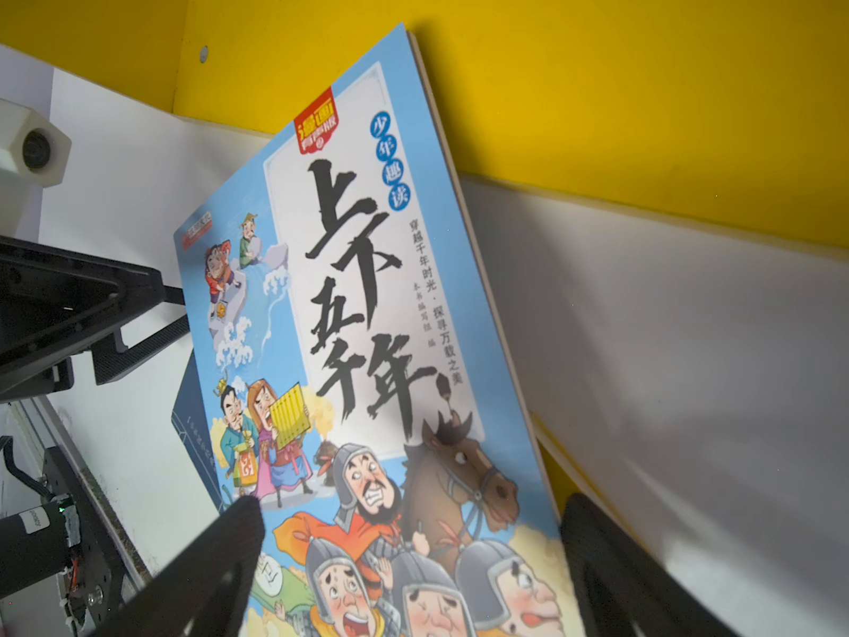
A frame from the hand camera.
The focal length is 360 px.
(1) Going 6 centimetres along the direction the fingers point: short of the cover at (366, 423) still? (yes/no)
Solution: No
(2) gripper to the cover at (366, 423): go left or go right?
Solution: left
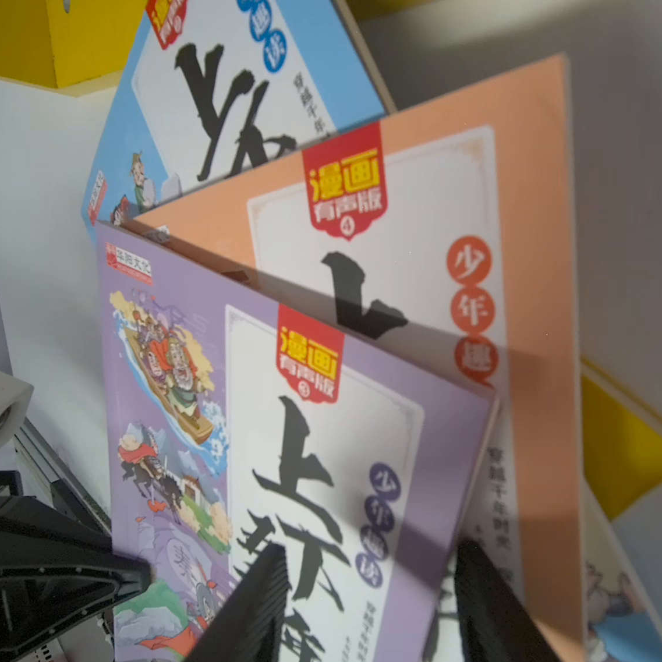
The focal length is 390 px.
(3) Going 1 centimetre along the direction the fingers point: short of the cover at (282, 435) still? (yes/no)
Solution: Yes
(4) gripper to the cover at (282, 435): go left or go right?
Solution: left
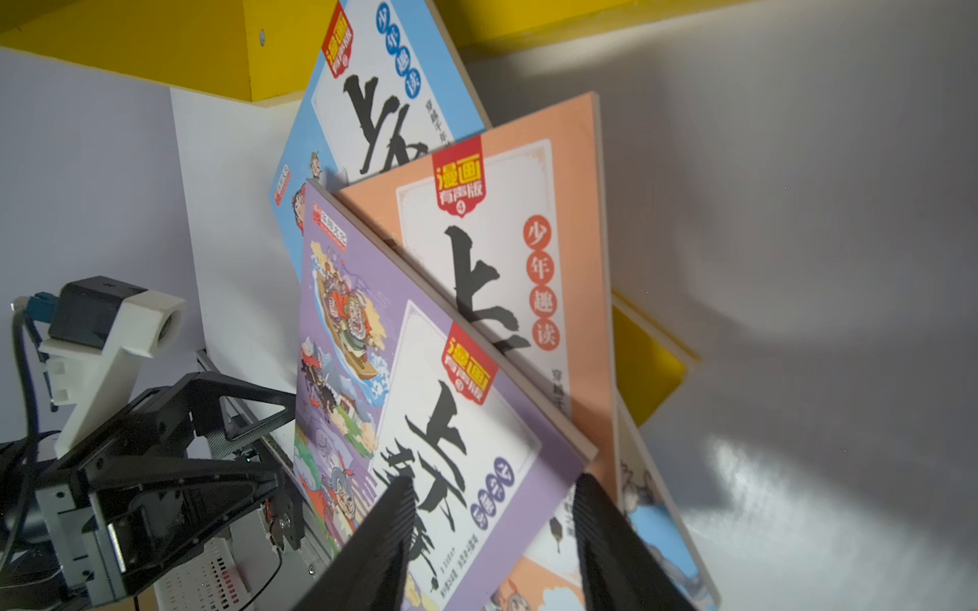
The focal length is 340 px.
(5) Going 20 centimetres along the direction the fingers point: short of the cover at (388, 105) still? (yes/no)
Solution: No
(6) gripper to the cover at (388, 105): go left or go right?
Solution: left
